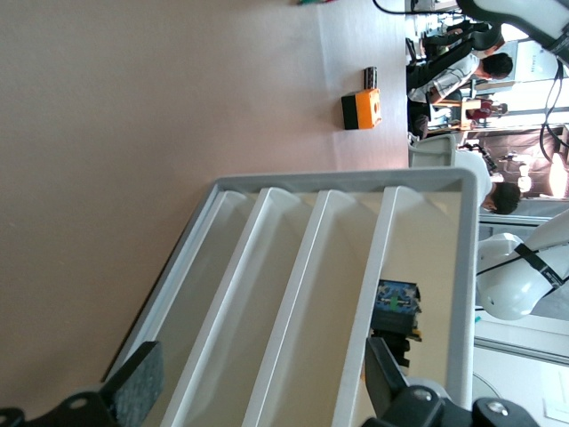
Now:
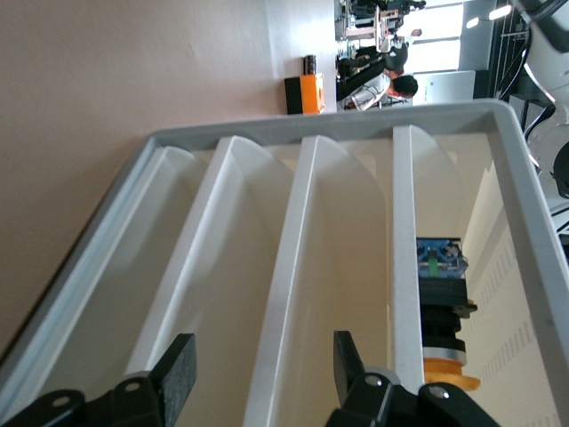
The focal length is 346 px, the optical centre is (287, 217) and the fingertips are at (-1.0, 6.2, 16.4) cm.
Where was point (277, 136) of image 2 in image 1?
[303, 187]
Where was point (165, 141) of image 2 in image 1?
[226, 186]
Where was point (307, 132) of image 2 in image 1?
[323, 187]
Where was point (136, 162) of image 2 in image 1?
[203, 206]
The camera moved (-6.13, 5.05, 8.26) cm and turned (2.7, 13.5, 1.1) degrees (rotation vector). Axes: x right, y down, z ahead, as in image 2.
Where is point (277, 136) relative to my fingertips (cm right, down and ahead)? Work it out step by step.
Match in image 1: (303, 187)
Lens distortion: small
Without the rotation = (303, 187) rotated by (-2.7, -13.5, -1.1) degrees = (220, 204)
Shift in y = 204 - 136 = 68 px
Pixels from centre = 204 - 217 = -13 px
Depth = (focal length · move down - pixels from centre · move ahead) / shift = (346 · 5.05 - (-13) · 8.26) / 68 = (1747.3 - (-107.38)) / 68 = 1854.68 / 68 = 27.3 cm
Right of the camera = (x - centre x) · depth / focal length = (277 - 287) · 27.3 / 346 = -0.8 cm
Down from the camera = (y - centre y) · depth / focal length = (136 - 217) · 27.3 / 346 = -6.4 cm
Offset = (right, down, depth) - fingertips = (-0.8, -6.4, 27.3) - (-1.0, 6.2, 16.4) = (0.2, -12.6, 10.9) cm
If I closed now, would that point be between the fingertips? no
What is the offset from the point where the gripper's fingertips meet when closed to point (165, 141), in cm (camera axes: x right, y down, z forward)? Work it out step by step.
Match in image 1: (226, 186)
Lens distortion: small
Without the rotation = (226, 186) rotated by (-2.7, -13.5, -1.1) degrees = (136, 203)
Shift in y = 203 - 141 = 62 px
Pixels from centre = 203 - 217 = -14 px
Depth = (focal length · move down - pixels from centre · move ahead) / shift = (346 · 5.05 - (-14) · 8.26) / 62 = (1747.3 - (-115.64)) / 62 = 1862.94 / 62 = 30.0 cm
Right of the camera = (x - centre x) · depth / focal length = (165 - 287) · 30.0 / 346 = -10.6 cm
Down from the camera = (y - centre y) · depth / focal length = (141 - 217) · 30.0 / 346 = -6.6 cm
Offset = (right, down, depth) - fingertips = (-10.6, -6.6, 30.0) - (-1.0, 6.2, 16.4) = (-9.6, -12.8, 13.6) cm
If I closed now, would that point be between the fingertips? no
